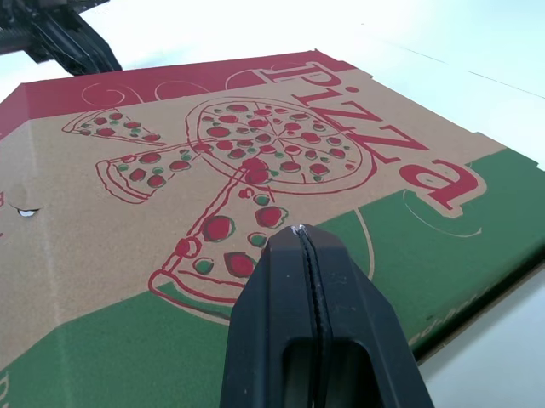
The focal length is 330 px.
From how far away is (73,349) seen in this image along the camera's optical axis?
0.284 ft

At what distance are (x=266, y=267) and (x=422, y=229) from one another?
83 mm

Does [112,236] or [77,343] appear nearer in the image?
[77,343]

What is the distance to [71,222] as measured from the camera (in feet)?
0.39

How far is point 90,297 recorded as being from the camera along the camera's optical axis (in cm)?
9.8

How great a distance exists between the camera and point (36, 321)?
92mm

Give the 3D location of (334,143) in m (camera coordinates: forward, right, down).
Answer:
(0.175, 0.032, -0.033)

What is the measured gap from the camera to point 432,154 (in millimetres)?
174

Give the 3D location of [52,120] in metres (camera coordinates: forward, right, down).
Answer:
(0.169, -0.113, -0.044)

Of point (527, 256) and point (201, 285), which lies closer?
point (201, 285)

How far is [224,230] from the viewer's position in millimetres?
123

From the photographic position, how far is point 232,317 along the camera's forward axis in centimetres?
6.9

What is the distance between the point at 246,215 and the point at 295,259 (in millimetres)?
58

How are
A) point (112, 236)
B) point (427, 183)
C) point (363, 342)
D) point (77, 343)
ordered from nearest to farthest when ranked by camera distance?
point (363, 342)
point (77, 343)
point (112, 236)
point (427, 183)

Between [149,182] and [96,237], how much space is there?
34mm

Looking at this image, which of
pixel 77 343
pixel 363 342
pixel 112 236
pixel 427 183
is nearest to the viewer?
pixel 363 342

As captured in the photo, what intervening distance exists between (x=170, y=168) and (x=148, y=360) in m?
0.09

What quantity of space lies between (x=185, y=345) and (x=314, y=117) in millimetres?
146

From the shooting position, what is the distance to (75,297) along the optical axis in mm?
98

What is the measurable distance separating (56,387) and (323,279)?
70 millimetres

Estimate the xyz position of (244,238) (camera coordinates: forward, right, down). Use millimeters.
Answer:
(121, -10, 12)

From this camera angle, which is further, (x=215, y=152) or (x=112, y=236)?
(x=215, y=152)

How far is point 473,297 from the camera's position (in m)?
0.12
